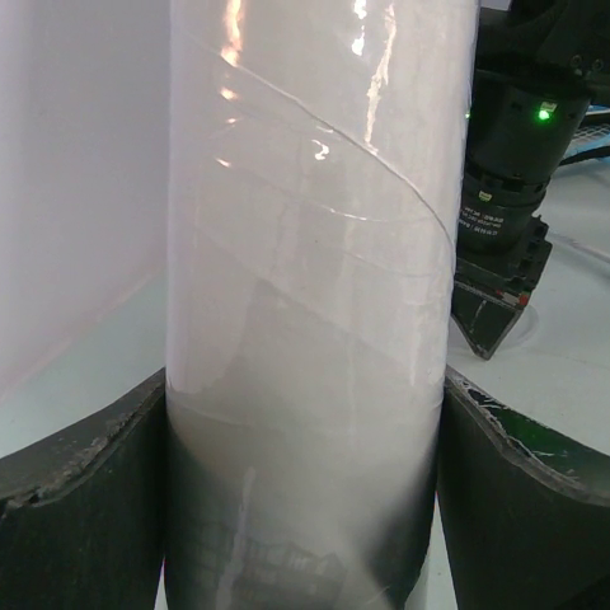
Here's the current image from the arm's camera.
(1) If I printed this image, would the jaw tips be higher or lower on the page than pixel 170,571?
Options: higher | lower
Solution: higher
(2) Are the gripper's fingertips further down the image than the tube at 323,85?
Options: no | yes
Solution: yes
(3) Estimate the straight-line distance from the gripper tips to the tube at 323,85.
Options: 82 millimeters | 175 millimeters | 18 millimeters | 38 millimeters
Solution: 82 millimeters
